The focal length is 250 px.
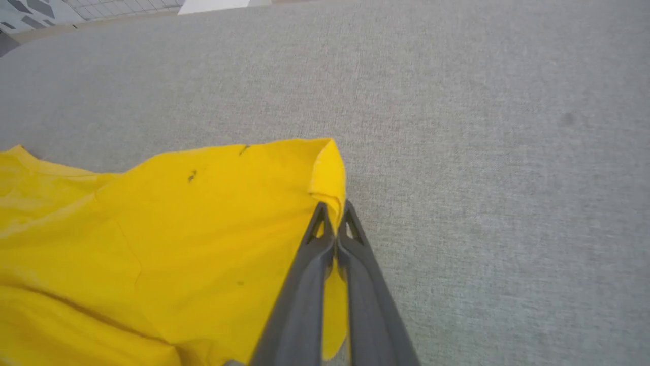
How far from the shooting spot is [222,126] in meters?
0.196

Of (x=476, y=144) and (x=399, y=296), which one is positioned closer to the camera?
(x=399, y=296)

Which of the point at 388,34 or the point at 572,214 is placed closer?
the point at 572,214

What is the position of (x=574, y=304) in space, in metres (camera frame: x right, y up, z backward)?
(0.126, -0.062, -0.119)

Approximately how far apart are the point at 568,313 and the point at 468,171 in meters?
0.087

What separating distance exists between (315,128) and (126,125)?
173mm

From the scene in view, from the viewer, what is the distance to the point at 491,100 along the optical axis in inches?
6.61

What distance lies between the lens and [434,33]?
20.2 centimetres

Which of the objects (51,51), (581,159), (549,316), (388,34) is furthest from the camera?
(51,51)

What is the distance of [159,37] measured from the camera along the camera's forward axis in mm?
264

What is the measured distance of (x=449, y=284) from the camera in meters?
0.132

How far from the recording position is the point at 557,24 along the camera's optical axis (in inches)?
7.42

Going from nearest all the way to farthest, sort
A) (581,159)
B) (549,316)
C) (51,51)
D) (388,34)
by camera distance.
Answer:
(549,316), (581,159), (388,34), (51,51)

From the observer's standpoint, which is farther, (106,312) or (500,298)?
(106,312)

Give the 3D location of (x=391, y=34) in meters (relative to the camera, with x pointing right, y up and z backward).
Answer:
(0.056, 0.126, -0.209)

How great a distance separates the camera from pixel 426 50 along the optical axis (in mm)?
195

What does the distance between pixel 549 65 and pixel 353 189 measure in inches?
6.68

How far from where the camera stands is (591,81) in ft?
0.535

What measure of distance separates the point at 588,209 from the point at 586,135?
0.162 ft

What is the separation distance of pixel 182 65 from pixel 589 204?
1.077 ft

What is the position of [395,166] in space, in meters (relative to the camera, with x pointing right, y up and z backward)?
(0.046, 0.010, -0.160)

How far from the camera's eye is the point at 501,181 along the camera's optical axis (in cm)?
14.6

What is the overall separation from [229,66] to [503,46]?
8.92 inches
